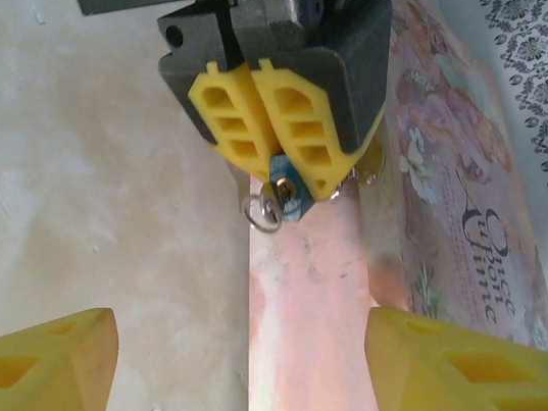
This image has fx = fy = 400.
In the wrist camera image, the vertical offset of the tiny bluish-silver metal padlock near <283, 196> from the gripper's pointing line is 0.3 in up.
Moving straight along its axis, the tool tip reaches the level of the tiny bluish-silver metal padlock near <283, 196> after 2.0 in.
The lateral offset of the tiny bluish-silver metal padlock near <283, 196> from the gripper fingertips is 0.6 in right.
